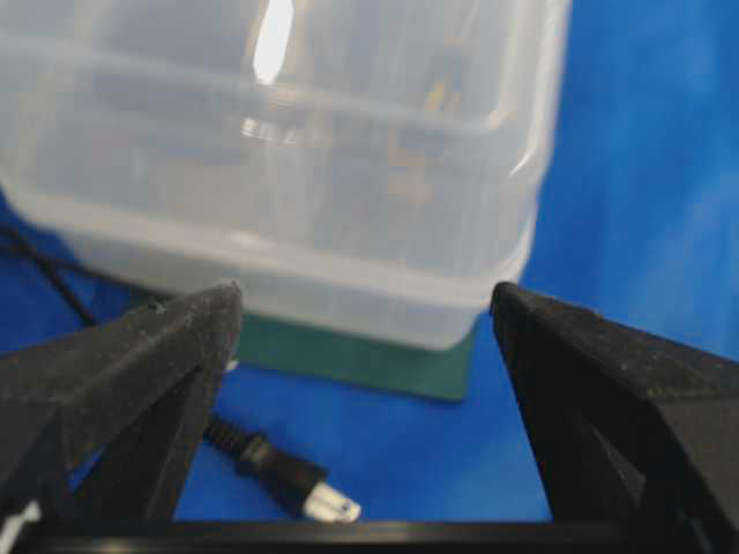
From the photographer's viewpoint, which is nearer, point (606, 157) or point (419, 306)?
point (419, 306)

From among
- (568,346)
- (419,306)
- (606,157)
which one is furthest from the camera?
(606,157)

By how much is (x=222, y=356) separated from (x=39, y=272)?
0.20 metres

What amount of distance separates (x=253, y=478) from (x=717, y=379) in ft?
0.72

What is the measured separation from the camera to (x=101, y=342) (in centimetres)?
11.6

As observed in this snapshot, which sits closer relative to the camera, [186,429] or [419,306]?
[186,429]

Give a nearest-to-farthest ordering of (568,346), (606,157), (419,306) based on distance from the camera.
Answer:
(568,346), (419,306), (606,157)

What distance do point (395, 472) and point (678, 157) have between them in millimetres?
209

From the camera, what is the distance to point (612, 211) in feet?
1.14

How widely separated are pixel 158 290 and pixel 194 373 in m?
0.19

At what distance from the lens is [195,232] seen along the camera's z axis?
25.8 centimetres

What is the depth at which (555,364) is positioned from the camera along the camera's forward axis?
0.406ft

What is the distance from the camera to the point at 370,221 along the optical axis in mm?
338

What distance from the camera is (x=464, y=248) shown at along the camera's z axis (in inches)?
13.09

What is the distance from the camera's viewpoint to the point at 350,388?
0.31m

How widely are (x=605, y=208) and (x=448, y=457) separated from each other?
0.14 m

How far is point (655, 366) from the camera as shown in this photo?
10.4 cm

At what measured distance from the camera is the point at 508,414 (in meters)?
0.30

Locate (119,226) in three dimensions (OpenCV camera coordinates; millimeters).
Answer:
(-83, -16, 258)

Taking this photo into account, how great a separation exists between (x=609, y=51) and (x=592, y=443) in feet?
1.02

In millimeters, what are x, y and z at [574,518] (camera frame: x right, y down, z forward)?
(36, 40, 120)

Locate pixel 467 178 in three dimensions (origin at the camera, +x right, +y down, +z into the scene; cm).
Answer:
(5.3, -4.5, 34.9)

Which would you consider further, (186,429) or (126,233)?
(126,233)
